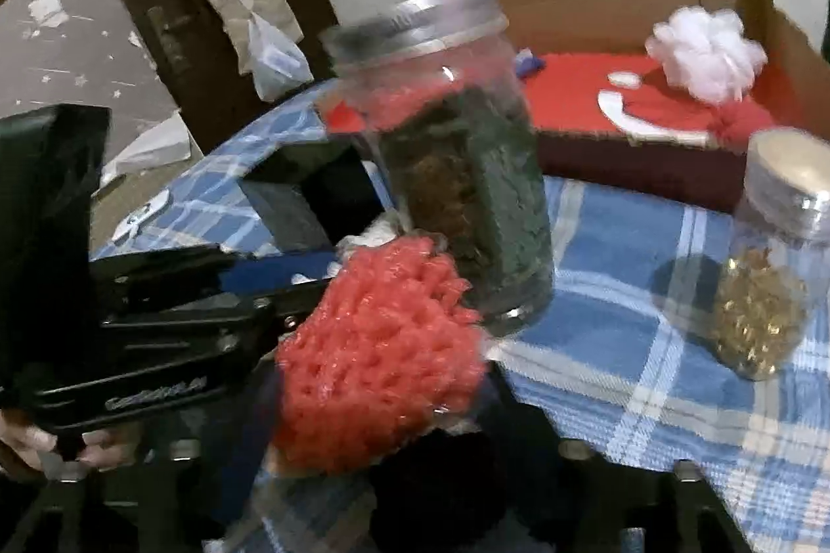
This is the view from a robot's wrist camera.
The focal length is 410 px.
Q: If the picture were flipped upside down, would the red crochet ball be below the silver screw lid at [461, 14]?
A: no
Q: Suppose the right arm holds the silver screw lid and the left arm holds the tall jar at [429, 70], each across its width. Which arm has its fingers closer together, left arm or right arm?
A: right arm
